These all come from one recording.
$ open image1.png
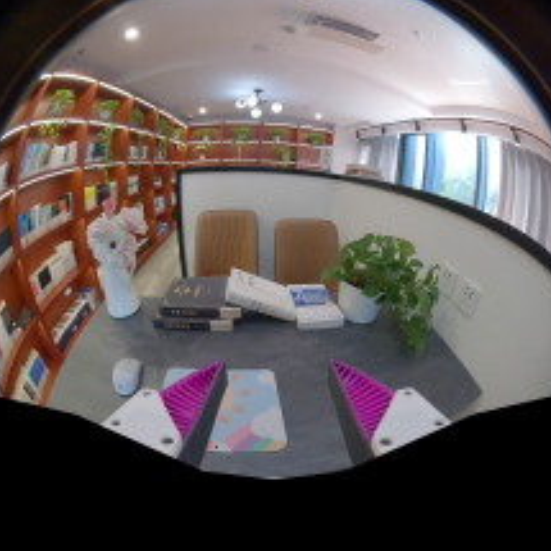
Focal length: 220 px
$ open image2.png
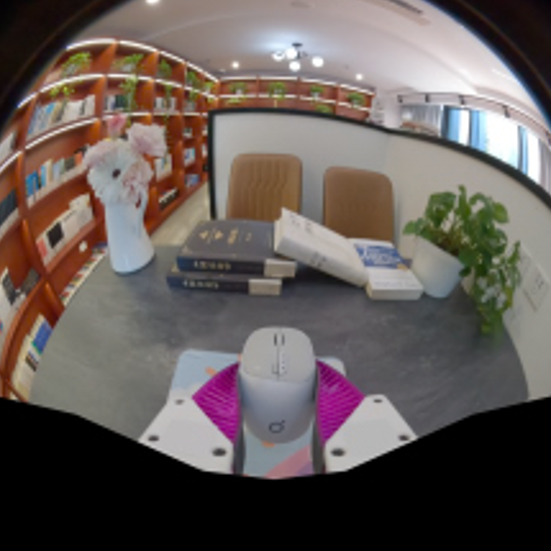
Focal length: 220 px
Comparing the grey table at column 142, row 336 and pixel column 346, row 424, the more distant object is the grey table at column 142, row 336.
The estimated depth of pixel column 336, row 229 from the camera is 102 cm.
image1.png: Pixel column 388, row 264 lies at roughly 52 cm from the camera.
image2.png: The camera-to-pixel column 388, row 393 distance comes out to 27 cm.
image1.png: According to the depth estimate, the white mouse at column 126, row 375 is 37 cm from the camera.
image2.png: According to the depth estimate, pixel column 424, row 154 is 78 cm from the camera.
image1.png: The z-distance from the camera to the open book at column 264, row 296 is 65 cm.
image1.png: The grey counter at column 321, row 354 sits 54 cm from the camera.
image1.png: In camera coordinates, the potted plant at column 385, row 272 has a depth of 51 cm.
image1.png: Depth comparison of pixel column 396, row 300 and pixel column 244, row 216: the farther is pixel column 244, row 216.
